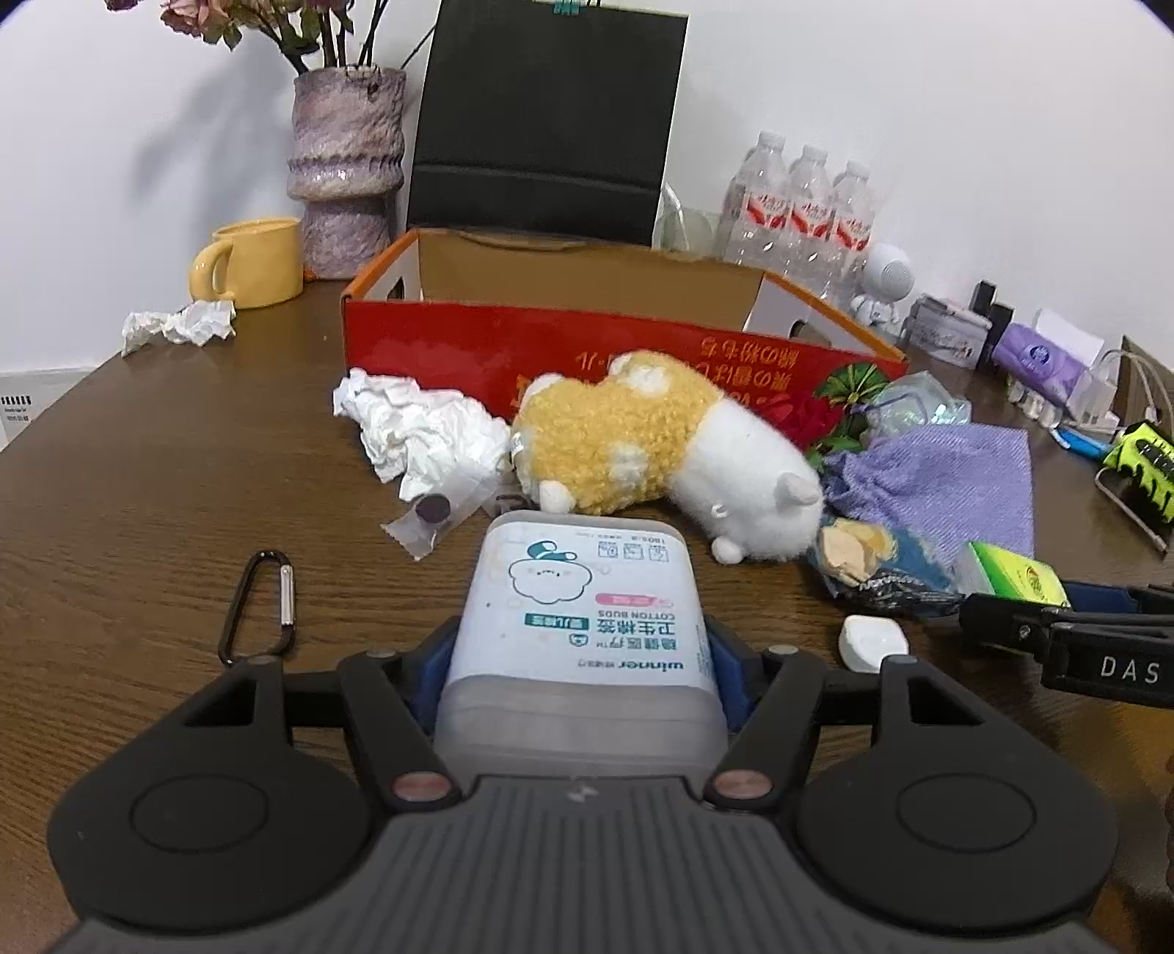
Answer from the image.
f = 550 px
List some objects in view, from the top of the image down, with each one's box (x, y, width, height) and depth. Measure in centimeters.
- purple ceramic vase: [287, 67, 119, 212], 43.4 cm
- clear plastic water bottle: [715, 131, 75, 135], 55.9 cm
- clear plastic water bottle: [775, 145, 58, 148], 60.1 cm
- clear plastic water bottle: [821, 161, 55, 146], 56.1 cm
- yellow mug: [189, 217, 114, 92], 41.0 cm
- red cardboard box: [343, 229, 564, 191], 24.6 cm
- crumpled white tissue: [122, 300, 113, 57], 36.0 cm
- yellow and white plush toy: [512, 352, 311, 212], 22.2 cm
- crumpled white tissue: [333, 368, 177, 133], 23.0 cm
- purple cloth: [823, 424, 211, 140], 24.9 cm
- blue snack packet: [809, 514, 154, 102], 20.1 cm
- black carabiner: [217, 550, 79, 118], 15.6 cm

